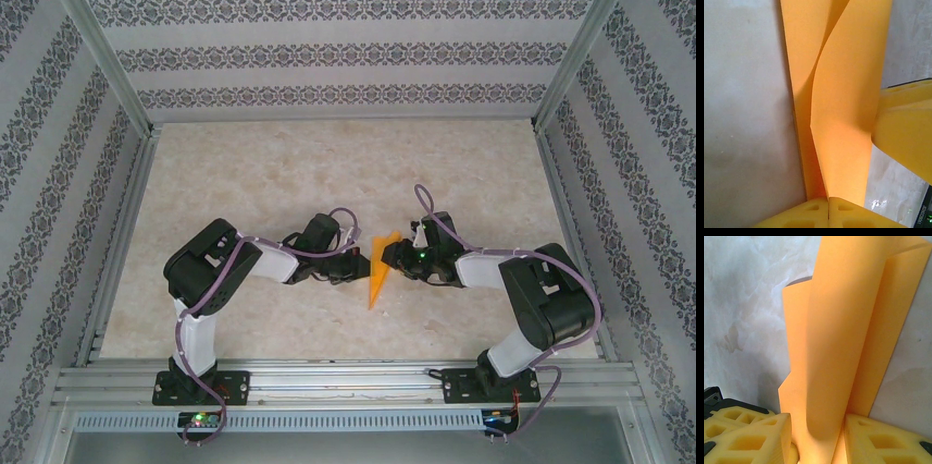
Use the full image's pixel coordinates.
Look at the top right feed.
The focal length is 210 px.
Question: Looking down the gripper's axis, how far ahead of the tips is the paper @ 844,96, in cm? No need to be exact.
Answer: The paper @ 844,96 is 2 cm ahead.

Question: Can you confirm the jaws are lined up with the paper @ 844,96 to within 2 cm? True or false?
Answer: false

